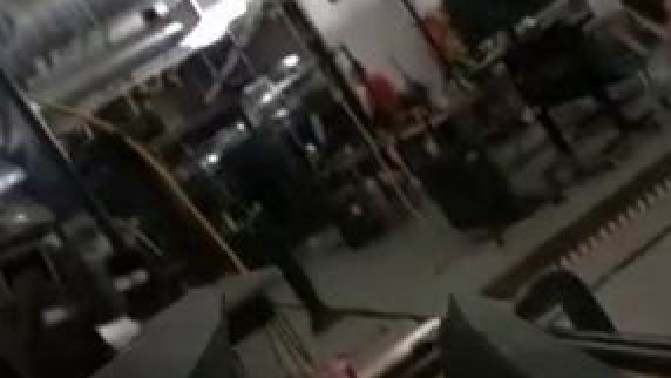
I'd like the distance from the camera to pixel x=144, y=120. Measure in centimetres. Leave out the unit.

518.3

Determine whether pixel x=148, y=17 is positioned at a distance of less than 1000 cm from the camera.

Yes.

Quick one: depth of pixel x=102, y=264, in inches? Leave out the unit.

24.7

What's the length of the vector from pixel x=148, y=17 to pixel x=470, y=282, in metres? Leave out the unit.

2.881

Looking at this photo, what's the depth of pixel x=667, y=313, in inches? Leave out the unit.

98.1

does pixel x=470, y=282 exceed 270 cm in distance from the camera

Yes.

